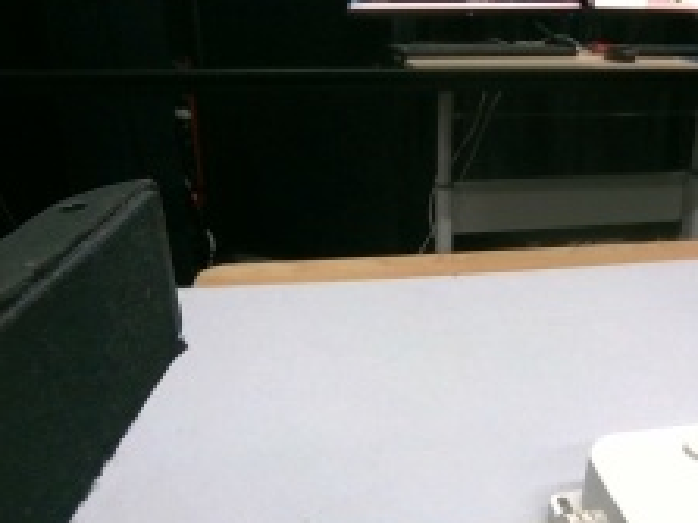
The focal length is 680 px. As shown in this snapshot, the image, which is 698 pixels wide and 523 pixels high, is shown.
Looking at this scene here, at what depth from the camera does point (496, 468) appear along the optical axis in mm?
297

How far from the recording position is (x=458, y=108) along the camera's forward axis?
91.24 inches

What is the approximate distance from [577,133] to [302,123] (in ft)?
3.250

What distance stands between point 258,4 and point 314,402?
6.188ft

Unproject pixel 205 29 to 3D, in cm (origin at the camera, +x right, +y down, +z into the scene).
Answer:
(-42.5, -70.2, 211.9)

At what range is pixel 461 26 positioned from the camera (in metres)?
1.906

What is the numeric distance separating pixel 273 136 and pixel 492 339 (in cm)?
176.8

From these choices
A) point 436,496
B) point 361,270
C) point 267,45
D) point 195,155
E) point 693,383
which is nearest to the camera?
point 436,496

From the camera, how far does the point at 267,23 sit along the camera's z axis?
80.62 inches

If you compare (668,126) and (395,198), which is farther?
(668,126)

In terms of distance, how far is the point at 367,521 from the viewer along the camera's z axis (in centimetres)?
27.5

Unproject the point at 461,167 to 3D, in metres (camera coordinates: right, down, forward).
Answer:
(0.408, -0.337, 2.403)

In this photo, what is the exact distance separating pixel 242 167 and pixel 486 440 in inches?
75.70

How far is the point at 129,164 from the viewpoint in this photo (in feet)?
5.165

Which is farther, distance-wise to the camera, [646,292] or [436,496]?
[646,292]

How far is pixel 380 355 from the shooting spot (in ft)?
1.329

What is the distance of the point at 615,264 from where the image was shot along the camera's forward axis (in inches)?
22.65

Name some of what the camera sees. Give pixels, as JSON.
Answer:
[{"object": "desk", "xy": [611, 57]}]
